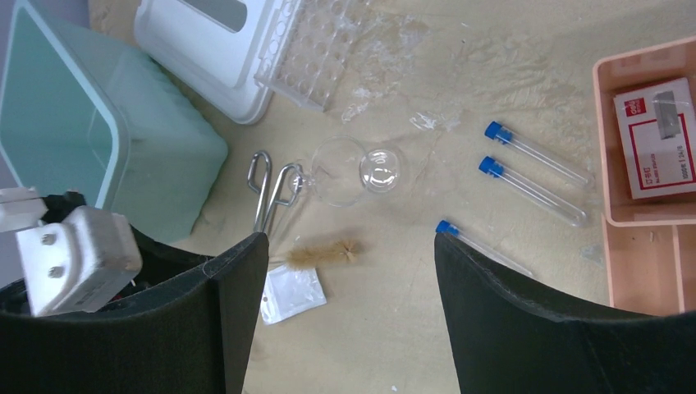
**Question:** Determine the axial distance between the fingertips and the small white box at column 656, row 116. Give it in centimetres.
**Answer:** about 9.7 centimetres

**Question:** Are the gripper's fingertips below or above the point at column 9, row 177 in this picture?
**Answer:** below

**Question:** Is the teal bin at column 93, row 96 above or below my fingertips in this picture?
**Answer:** above

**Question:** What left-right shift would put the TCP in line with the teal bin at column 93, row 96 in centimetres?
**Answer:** left 24.2 centimetres

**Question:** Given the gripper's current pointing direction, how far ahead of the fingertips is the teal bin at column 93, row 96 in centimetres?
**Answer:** about 20.1 centimetres

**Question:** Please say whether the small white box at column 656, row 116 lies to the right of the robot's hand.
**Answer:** yes

